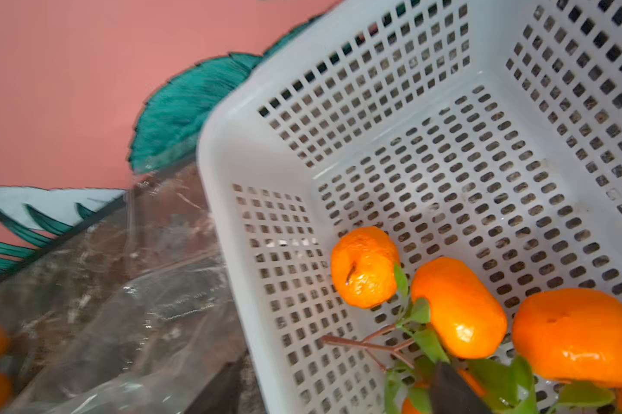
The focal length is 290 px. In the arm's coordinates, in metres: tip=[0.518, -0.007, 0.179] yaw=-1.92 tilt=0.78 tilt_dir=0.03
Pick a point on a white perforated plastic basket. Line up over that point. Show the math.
White perforated plastic basket: pixel (509, 107)
Going straight down, the gripper lands at: (393, 332)
Offset right in the picture: about 0.095 m
Offset up in the picture: about 0.159 m
Picture right, in the arm's axes = (cos(yaw), sin(yaw)) = (cos(-1.92), sin(-1.92)) = (-0.342, -0.940)
Picture up, in the arm's axes = (-sin(yaw), cos(yaw)) = (0.940, -0.342)
Move = offset right * picture right + offset up * picture up = 0.095 * (-0.342, -0.940) + 0.159 * (0.940, -0.342) = (0.117, -0.144) m
Target = tip + move = (0.518, -0.007) + (0.117, -0.144) = (0.635, -0.151) m
Length of the move = sqrt(0.117^2 + (-0.144)^2) = 0.186 m
Lined up to begin with (within 0.02 m)? 0.186 >= 0.02, so no
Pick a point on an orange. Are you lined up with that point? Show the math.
Orange: pixel (578, 335)
Going straight down, the gripper lands at: (393, 332)
Offset right in the picture: about 0.099 m
Offset up in the picture: about 0.005 m
Picture right, in the arm's axes = (cos(yaw), sin(yaw)) = (cos(-1.92), sin(-1.92)) = (-0.342, -0.940)
Picture up, in the arm's axes = (-sin(yaw), cos(yaw)) = (0.940, -0.342)
Move = offset right * picture right + offset up * picture up = 0.099 * (-0.342, -0.940) + 0.005 * (0.940, -0.342) = (-0.029, -0.095) m
Target = tip + move = (0.518, -0.007) + (-0.029, -0.095) = (0.489, -0.102) m
Length of the move = sqrt((-0.029)^2 + (-0.095)^2) = 0.099 m
Lined up (within 0.02 m)? 0.099 >= 0.02, so no
